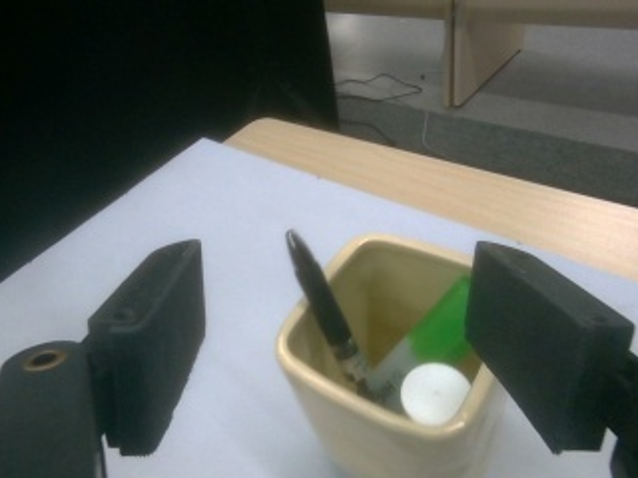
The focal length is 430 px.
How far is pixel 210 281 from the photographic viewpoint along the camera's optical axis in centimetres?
36.5

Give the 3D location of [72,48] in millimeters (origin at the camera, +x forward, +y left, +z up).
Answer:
(747, 441, 341)

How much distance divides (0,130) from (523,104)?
1636 mm

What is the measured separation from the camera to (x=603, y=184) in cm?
129.5

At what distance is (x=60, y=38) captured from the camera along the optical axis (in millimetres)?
726

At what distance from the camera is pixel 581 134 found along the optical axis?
4.803 ft

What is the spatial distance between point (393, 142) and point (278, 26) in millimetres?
632

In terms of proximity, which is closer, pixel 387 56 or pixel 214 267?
pixel 214 267

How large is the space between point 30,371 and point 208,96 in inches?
42.52

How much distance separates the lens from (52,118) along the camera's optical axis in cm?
74.9

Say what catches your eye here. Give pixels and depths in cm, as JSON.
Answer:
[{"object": "cream ceramic cup", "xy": [377, 423], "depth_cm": 14.9}]

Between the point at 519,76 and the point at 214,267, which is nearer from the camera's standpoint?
the point at 214,267

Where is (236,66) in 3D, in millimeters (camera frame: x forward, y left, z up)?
(1114, 216, 448)

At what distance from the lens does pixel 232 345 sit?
0.315 metres

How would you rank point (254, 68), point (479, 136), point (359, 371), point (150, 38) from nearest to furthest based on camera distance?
point (359, 371) → point (150, 38) → point (254, 68) → point (479, 136)

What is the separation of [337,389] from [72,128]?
82.1 cm

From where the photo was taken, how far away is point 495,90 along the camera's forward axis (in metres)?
1.746

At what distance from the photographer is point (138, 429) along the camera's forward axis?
0.226ft
